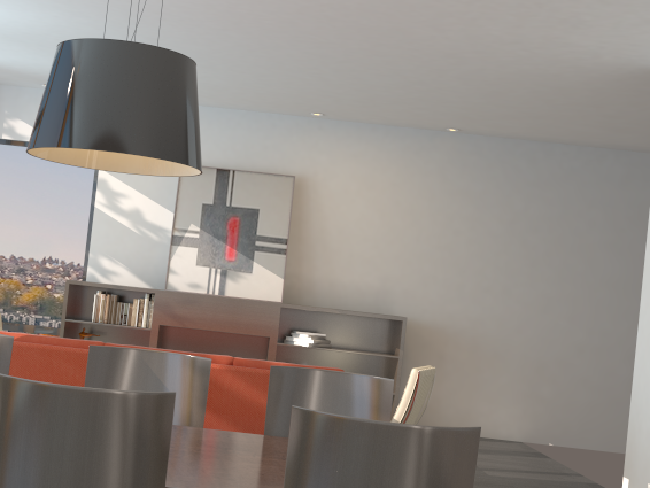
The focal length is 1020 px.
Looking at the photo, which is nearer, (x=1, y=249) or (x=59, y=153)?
(x=59, y=153)

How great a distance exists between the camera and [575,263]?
11.0 meters

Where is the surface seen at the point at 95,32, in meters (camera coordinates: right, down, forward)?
(-1.81, -1.67, 7.95)

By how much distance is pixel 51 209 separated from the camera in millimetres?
10648

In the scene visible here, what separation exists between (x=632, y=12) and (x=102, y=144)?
4305 mm

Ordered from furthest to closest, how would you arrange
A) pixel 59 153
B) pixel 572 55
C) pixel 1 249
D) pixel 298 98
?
1. pixel 1 249
2. pixel 298 98
3. pixel 572 55
4. pixel 59 153

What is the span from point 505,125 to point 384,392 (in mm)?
6764

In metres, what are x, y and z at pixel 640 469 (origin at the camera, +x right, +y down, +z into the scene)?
(2.11, 1.52, 7.09)

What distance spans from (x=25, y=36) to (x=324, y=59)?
2.48 metres

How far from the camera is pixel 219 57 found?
8.45 meters

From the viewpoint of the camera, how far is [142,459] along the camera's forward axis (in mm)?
2461

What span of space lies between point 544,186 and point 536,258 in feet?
2.51

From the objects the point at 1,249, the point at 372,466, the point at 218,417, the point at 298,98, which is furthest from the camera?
the point at 1,249

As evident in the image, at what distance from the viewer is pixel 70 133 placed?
297 centimetres

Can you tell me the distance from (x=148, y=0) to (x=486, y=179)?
5.06 meters

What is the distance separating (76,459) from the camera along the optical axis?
2.39m

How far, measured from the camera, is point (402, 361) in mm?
10102

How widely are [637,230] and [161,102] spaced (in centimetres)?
883

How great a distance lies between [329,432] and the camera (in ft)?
8.09

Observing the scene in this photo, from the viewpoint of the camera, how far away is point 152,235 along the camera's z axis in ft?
34.9

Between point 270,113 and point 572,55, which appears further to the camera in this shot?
point 270,113

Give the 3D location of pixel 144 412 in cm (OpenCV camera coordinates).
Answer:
(-44, 41, 245)

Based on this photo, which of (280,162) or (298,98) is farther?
(280,162)
